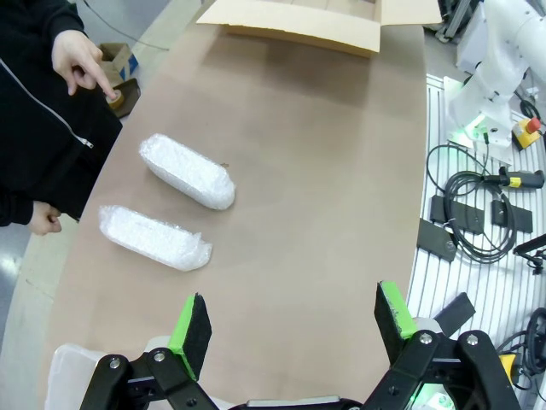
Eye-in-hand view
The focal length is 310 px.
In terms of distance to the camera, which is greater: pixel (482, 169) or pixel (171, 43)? pixel (171, 43)
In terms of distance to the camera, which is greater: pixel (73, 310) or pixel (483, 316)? pixel (483, 316)
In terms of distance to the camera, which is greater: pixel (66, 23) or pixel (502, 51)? pixel (502, 51)
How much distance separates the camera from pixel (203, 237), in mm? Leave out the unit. 497
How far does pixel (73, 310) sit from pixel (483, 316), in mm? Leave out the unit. 861
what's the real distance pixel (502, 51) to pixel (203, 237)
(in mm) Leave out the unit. 725
